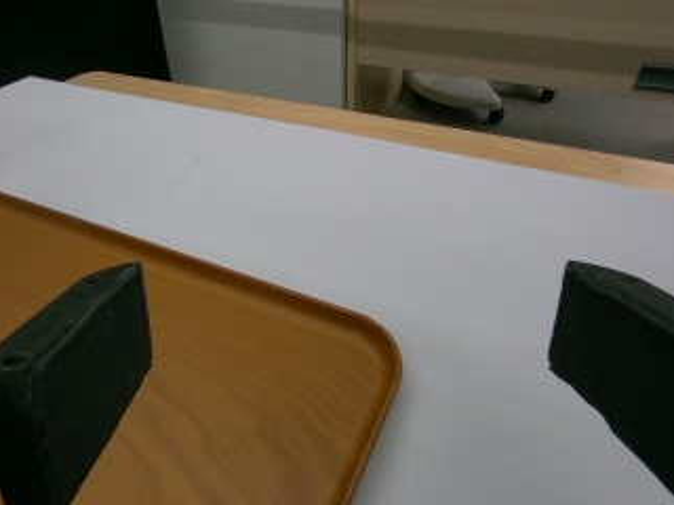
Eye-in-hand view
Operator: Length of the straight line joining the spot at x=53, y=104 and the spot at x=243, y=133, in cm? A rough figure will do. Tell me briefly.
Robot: Around 25 cm.
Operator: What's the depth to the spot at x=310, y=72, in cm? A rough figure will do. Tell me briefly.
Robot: Depth: 142 cm.
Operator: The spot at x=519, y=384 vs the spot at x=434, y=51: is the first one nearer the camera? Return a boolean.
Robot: true
